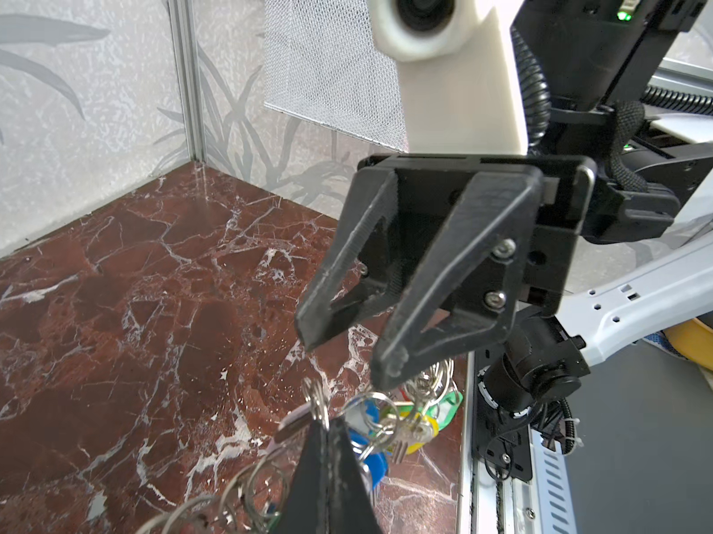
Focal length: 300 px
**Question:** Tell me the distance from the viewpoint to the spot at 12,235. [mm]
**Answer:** 439 millimetres

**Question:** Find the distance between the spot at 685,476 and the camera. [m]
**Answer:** 0.447 metres

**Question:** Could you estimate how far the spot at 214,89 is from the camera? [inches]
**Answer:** 26.2 inches

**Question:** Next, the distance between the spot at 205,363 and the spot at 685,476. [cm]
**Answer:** 65.5 centimetres

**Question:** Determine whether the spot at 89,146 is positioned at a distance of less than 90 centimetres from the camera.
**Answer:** yes

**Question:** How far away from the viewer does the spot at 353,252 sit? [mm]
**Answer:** 119 millimetres

